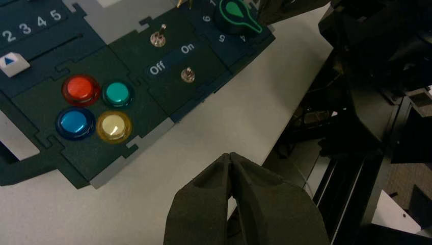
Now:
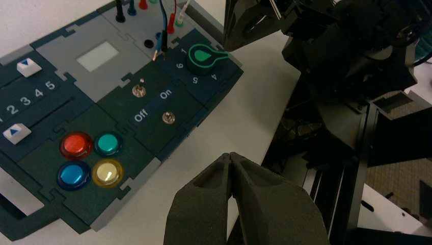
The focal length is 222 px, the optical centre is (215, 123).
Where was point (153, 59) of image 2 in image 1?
[177, 6]
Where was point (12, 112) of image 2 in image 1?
[9, 39]
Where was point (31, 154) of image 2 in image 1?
[28, 92]
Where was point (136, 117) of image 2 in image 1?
[152, 68]
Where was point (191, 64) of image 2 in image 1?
[220, 18]
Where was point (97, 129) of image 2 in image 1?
[106, 76]
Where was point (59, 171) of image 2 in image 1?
[59, 116]
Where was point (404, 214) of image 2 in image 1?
[405, 215]
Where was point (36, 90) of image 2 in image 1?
[39, 18]
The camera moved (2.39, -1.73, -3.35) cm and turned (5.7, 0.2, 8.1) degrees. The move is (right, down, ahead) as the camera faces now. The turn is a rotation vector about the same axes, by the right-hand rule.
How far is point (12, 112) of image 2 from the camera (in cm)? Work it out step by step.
Match in image 1: (9, 39)
Lens distortion: small
Corrected for the turn = (9, 39) rotated by (-5.7, -0.2, -8.1) degrees = (5, 92)
Parallax in y = 92 - 112 = -20 px
Pixels from centre = 92 - 123 = -31 px
Depth = (focal length * move down - pixels from centre * move ahead) / parallax = (222 * (-1.73) - (-31) * (-3.35)) / (-20) = (-384.06 - 103.85) / (-20) = -487.91 / (-20) = 24.4 cm
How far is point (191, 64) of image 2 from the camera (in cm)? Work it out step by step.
Match in image 1: (220, 18)
Lens distortion: small
Corrected for the turn = (220, 18) rotated by (-5.7, -0.2, -8.1) degrees = (206, 44)
Parallax in y = 44 - 64 = -20 px
Pixels from centre = 44 - 123 = -79 px
Depth = (focal length * move down - pixels from centre * move ahead) / parallax = (222 * (-1.73) - (-79) * (-3.35)) / (-20) = (-384.06 - 264.65) / (-20) = -648.71 / (-20) = 32.4 cm
